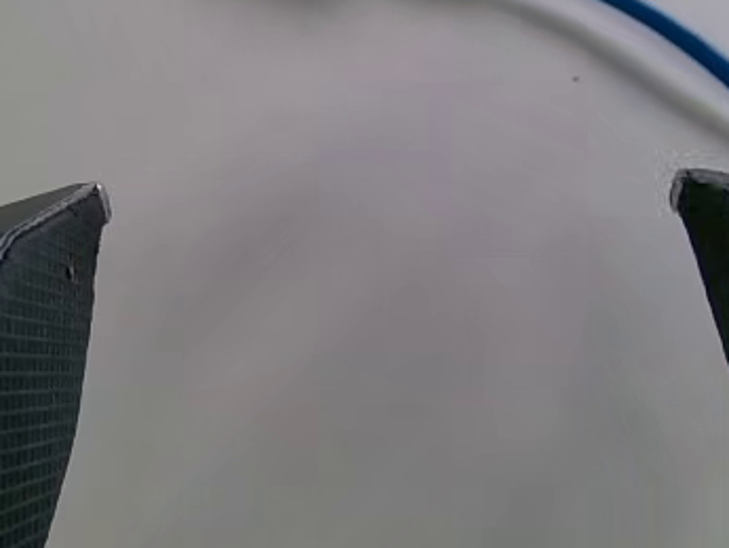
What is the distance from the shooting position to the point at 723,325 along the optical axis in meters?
0.097

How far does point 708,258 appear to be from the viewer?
0.326ft

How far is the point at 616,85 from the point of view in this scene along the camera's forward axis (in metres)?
0.191

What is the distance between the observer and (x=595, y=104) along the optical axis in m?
0.188

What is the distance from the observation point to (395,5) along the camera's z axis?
206mm

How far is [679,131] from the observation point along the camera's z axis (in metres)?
0.184

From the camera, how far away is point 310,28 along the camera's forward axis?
202mm
